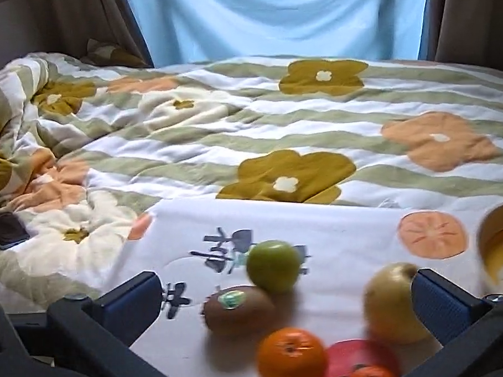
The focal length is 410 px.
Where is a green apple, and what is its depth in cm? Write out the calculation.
Pixel: (273, 266)
Edge pixels: (246, 255), (298, 277)
Size in pixels = √((298 - 246)² + (277 - 255)²) = 56 px
Physical size ≈ 5.3 cm
Distance = focal length · physical size / size in pixels = 410 · 5.3 / 56 = 38.8 cm
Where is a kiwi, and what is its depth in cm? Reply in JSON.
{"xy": [238, 309], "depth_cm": 33.6}
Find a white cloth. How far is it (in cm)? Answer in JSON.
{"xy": [338, 241], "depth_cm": 44.5}
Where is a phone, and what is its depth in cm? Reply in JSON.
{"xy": [8, 229], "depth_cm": 74.3}
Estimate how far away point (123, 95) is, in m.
1.15
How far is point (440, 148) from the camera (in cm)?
91.4
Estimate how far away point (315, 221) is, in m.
0.47
